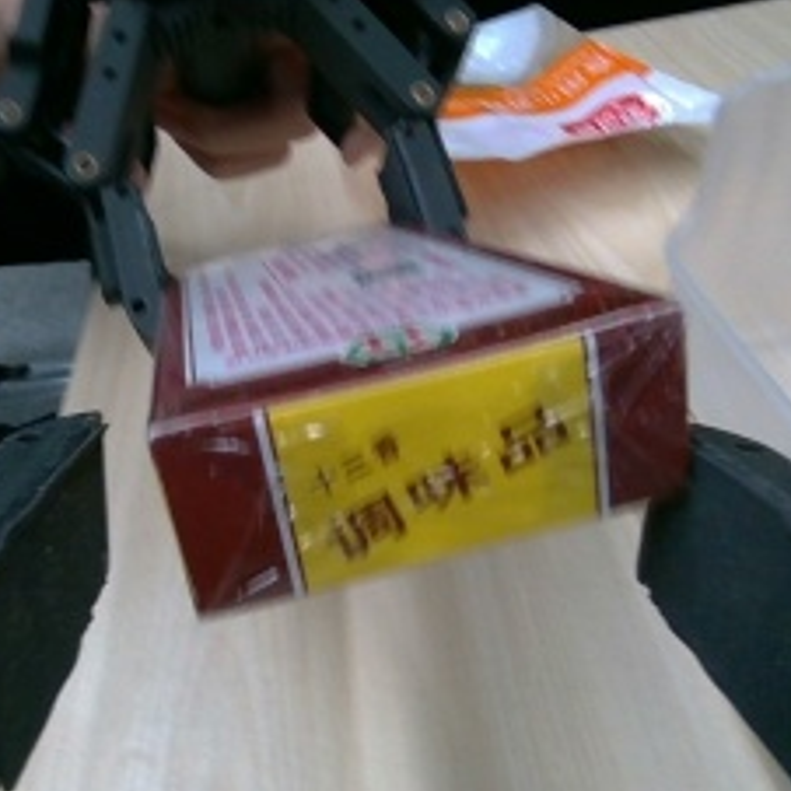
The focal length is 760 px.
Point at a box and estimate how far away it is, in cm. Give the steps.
Position in the image: (421, 393)
Opposite edges: (151, 449), (679, 343)
Apparent span = √((679 - 151)² + (449 - 343)²) = 539 px
Physical span ≈ 5.3 cm
Depth = focal length · physical span / apparent span = 760 · 5.3 / 539 = 7.5 cm
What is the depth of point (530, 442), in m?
0.077
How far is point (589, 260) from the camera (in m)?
0.318
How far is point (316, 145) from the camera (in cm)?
43.9
